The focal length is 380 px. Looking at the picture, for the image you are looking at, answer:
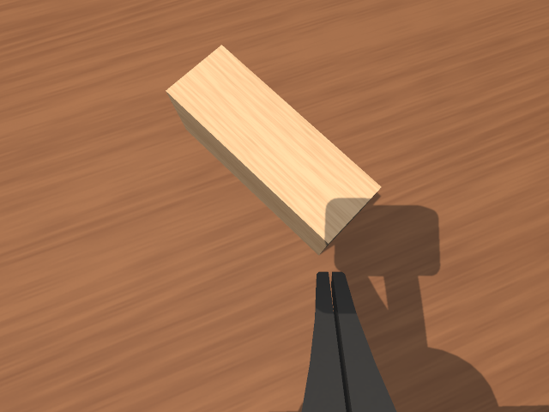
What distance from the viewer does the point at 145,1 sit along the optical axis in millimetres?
217

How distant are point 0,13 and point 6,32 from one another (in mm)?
13

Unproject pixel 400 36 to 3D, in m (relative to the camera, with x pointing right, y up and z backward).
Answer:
(0.071, 0.096, -0.210)

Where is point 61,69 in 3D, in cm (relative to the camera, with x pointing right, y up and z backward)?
(-11.1, 7.1, -20.6)

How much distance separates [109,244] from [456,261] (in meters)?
0.165

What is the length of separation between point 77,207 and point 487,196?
202 millimetres

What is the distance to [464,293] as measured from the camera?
0.175 metres

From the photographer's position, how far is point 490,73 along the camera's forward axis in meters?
0.204

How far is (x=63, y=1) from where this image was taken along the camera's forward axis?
217 mm

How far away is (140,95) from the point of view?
20.2 centimetres

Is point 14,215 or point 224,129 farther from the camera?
point 14,215

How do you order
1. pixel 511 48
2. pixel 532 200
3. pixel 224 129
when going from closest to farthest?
pixel 224 129, pixel 532 200, pixel 511 48

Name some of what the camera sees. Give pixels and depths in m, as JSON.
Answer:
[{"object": "block", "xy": [271, 148], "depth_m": 0.155}]

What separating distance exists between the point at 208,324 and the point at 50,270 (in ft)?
0.250

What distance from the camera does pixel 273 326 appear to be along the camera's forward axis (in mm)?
172

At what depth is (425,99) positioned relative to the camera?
20.0 centimetres

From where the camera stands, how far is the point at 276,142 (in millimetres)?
155

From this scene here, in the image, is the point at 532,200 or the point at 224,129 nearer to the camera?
the point at 224,129
